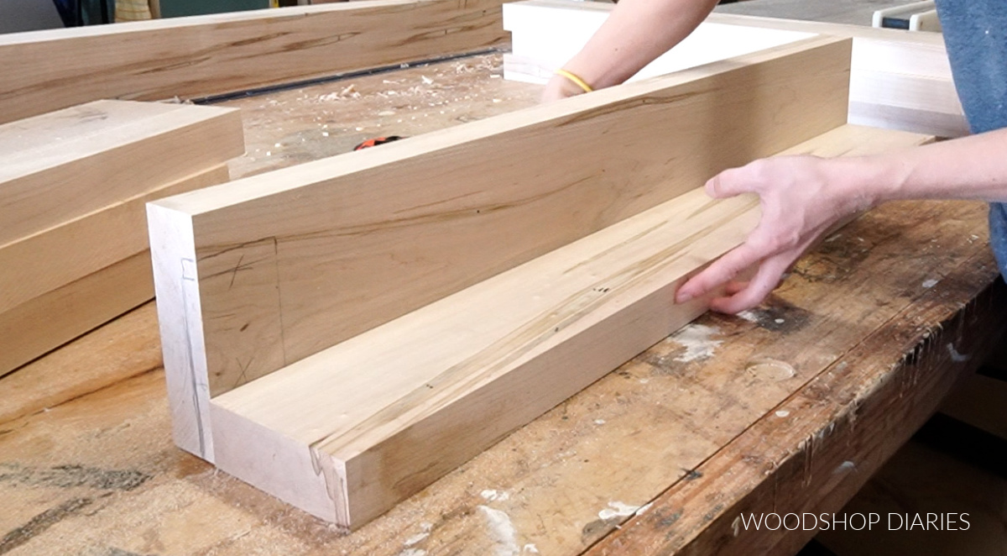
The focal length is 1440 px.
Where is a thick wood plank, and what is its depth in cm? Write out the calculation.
Position in the image: (477, 359)
Edge pixels: (246, 479), (920, 137)
Apparent size = sqrt((920 - 246)^2 + (479 - 137)^2) = 756 px
Real size: about 60.0 cm
Distance from the camera = focal length * real size / apparent size = 1440 * 60.0 / 756 = 114.3 cm
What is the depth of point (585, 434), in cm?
113.2
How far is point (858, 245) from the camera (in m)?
1.51
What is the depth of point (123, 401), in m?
1.19
